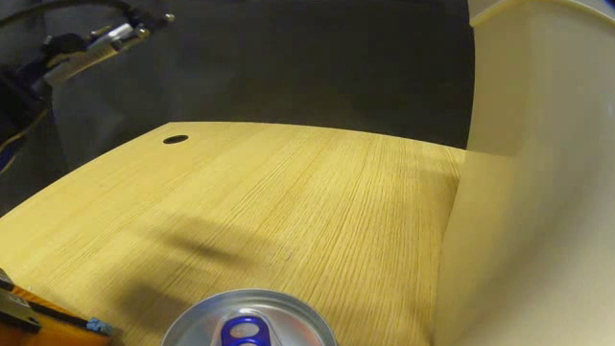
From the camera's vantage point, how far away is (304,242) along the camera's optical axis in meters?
0.280

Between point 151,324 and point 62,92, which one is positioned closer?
point 151,324

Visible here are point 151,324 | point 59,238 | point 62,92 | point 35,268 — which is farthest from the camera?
point 62,92

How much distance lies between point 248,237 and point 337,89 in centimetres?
37.2

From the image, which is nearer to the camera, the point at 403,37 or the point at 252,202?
the point at 252,202

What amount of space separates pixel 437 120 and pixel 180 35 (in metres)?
0.520

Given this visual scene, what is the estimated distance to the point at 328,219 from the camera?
0.319 metres

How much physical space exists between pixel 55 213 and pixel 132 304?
263 mm

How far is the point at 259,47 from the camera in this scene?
0.524 metres

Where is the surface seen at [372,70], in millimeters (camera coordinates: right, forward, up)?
(114, 495, 205)

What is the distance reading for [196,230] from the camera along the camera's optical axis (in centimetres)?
29.1

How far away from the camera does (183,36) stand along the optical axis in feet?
1.758

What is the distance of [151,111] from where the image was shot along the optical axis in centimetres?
62.7

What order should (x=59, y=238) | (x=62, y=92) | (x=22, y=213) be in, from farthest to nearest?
(x=62, y=92)
(x=22, y=213)
(x=59, y=238)

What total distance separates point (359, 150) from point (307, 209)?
0.670ft

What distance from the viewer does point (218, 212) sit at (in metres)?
0.323

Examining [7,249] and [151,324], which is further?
[7,249]

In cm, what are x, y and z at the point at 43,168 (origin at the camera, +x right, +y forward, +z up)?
(-61.1, 53.6, 6.5)

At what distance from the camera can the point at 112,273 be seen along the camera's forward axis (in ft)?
0.749

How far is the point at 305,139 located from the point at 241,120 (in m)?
0.187

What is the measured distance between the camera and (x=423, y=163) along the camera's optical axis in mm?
471

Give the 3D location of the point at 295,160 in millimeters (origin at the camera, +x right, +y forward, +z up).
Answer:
(-16, 453, 21)

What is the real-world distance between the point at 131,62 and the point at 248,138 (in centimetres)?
33.9
